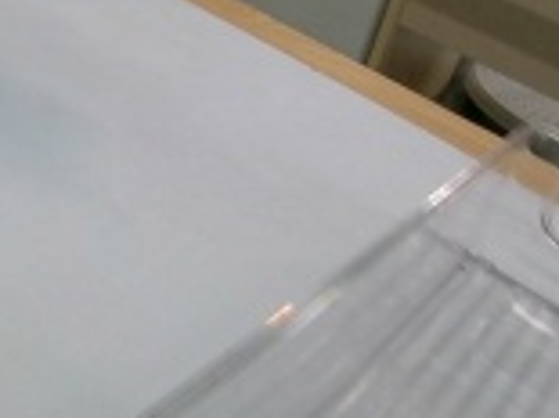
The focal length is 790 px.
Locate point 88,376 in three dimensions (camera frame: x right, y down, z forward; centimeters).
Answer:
(-6.1, 5.2, 25.1)

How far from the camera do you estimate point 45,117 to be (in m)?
0.366

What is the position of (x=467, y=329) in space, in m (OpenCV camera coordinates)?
(0.075, 0.048, 0.327)

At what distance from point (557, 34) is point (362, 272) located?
1.320 metres

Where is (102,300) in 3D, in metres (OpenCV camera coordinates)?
(-0.063, 0.032, 0.280)

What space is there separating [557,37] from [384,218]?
3.807 feet

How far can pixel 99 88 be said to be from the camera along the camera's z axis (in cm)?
40.5

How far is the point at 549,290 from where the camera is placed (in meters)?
0.366

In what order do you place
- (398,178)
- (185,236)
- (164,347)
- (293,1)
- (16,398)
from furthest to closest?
(293,1)
(398,178)
(185,236)
(164,347)
(16,398)

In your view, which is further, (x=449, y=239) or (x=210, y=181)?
(x=210, y=181)

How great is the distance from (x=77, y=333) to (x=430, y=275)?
13.9cm

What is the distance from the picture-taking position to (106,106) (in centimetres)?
39.1

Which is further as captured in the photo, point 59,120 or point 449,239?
point 59,120

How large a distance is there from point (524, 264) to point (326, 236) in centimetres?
9.7

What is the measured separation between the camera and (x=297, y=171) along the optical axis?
0.395 metres

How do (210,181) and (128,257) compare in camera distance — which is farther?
(210,181)

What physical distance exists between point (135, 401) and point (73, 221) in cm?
9.0

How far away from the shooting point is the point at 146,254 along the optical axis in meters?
0.308

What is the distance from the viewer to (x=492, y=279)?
361mm

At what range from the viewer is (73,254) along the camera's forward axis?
0.295 m

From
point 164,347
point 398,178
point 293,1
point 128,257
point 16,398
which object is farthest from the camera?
point 293,1

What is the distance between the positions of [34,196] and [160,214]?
0.173ft

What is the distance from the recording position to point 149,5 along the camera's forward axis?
1.690 feet
